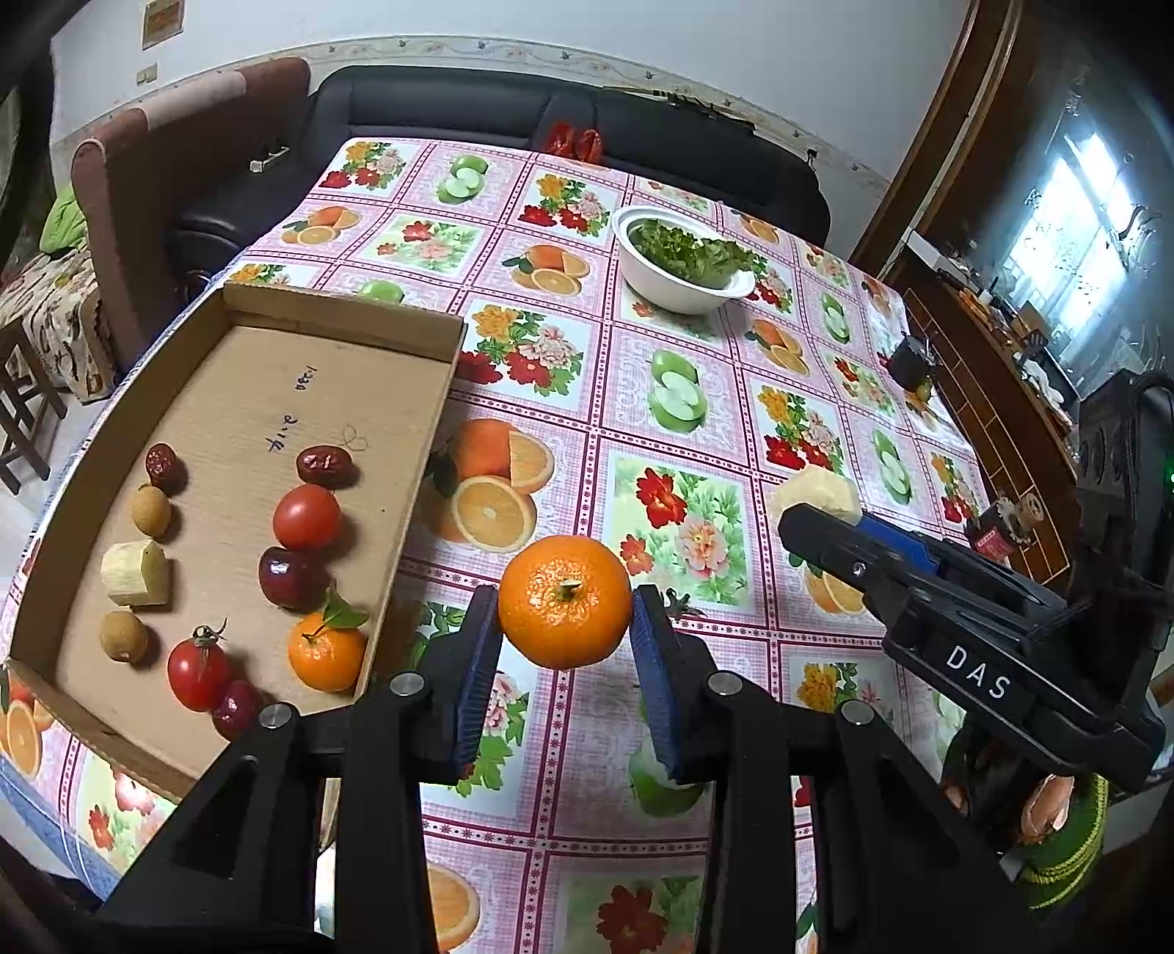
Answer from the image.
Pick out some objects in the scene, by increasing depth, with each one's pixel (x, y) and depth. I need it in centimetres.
red tomato: [308, 516]; 18.5 cm
dried red date: [331, 467]; 21.6 cm
white bowl: [664, 290]; 37.0 cm
green lettuce: [710, 263]; 37.7 cm
black leather sofa: [709, 155]; 114.0 cm

